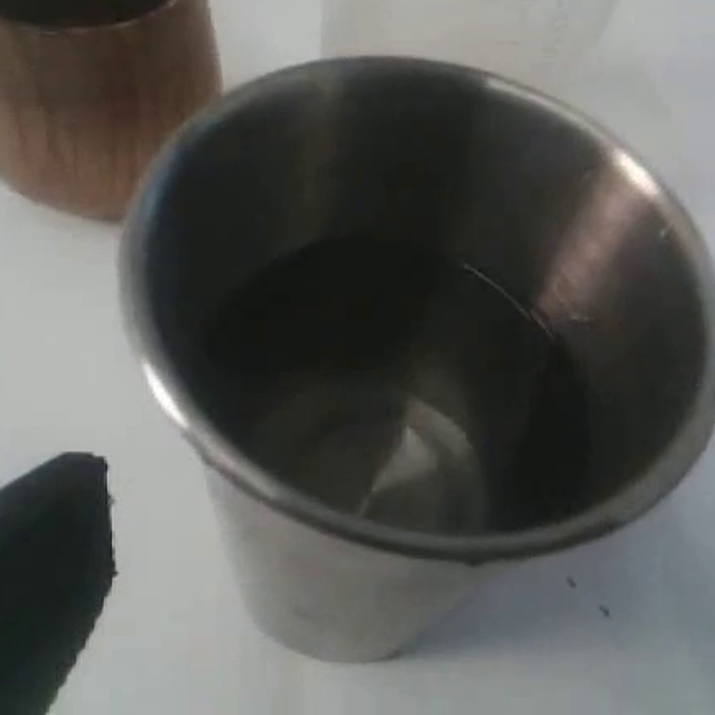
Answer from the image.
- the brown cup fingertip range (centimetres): 16.2
